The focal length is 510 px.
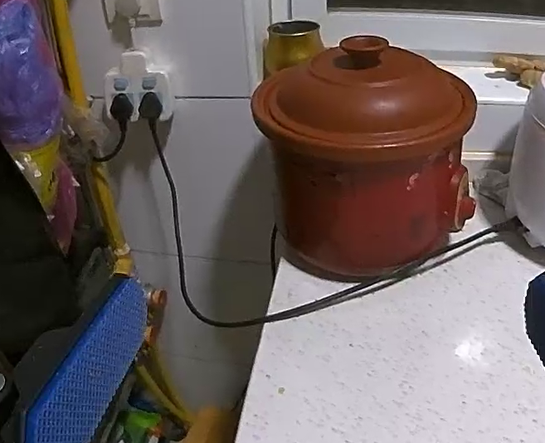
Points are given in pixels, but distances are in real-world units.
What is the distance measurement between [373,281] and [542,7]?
0.509 meters

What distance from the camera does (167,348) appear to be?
1.044 metres

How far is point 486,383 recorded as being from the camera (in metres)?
0.419

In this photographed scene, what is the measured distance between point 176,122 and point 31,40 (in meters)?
0.352

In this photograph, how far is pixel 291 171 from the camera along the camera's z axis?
49.4cm

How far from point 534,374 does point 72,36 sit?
706mm

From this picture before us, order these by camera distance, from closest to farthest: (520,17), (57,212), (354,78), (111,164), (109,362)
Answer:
(109,362) → (354,78) → (57,212) → (520,17) → (111,164)

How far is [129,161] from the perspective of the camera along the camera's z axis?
776 millimetres

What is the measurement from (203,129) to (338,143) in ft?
1.073

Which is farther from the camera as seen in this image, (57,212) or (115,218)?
(115,218)

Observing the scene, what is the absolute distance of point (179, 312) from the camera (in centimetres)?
96.4

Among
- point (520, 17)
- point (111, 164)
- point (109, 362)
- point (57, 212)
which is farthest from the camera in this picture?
point (111, 164)

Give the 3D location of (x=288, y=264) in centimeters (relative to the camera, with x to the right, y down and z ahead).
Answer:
(1.7, 4.8, 58.1)

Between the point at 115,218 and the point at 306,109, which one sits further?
the point at 115,218

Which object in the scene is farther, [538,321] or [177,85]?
[177,85]

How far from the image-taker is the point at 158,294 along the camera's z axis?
90.4 centimetres

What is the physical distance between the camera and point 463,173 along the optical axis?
0.500m

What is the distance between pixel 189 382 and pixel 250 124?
2.138 feet

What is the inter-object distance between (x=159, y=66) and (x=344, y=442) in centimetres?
51.2

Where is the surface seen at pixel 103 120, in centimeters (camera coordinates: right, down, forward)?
(-24.1, -13.5, 68.9)

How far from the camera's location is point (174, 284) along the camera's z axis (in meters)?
0.926

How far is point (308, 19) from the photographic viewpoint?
0.694 meters

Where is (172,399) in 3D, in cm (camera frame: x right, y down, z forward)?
(-23.7, 41.3, 112.3)
